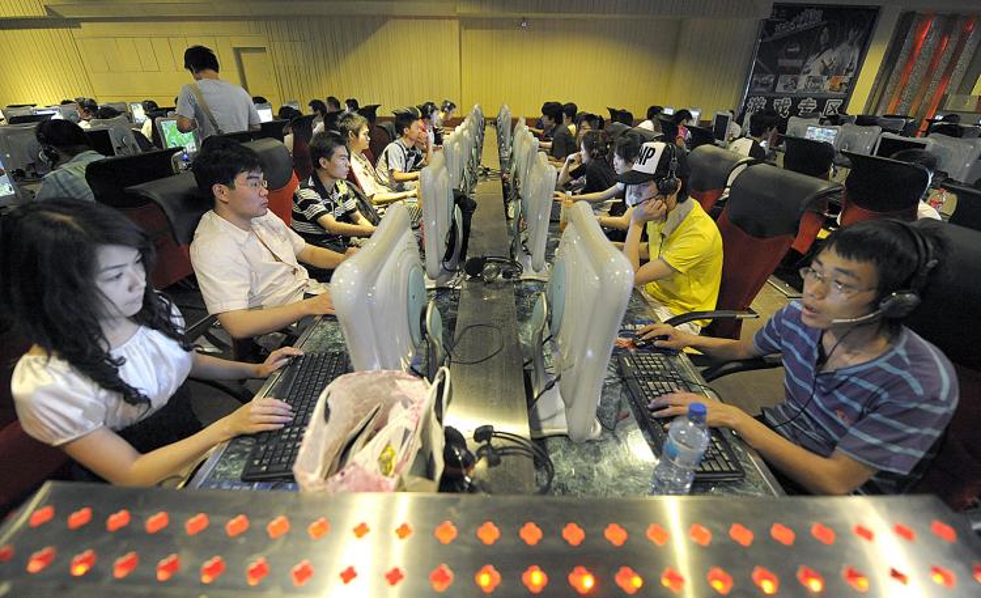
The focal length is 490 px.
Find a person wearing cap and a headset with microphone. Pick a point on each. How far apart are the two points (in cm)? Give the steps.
Person wearing cap: pixel (672, 236), depth: about 177.0 cm
Headset with microphone: pixel (912, 289), depth: about 94.4 cm
Difference across the image: about 25.7 cm
Depth difference = 177.0 - 94.4 = 82.6 cm
Distance = sqrt(difference across the image^2 + depth difference^2) = sqrt(25.7^2 + 82.6^2) = 86.5 cm
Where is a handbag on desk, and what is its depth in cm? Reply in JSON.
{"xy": [376, 435], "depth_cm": 77.0}
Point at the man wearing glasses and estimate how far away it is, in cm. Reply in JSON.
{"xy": [844, 369], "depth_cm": 104.9}
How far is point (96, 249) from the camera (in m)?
0.906
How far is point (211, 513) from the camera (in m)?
0.609
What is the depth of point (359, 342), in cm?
79.7
